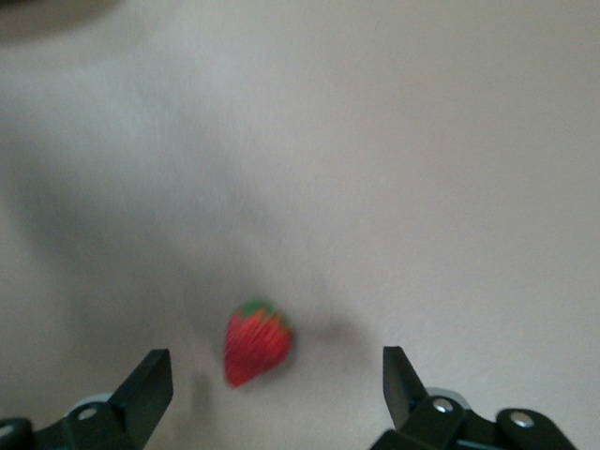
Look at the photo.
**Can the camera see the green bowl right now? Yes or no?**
No

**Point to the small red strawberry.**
258,341

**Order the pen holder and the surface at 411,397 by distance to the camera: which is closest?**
I'd need a view that shows the pen holder, and this one doesn't.

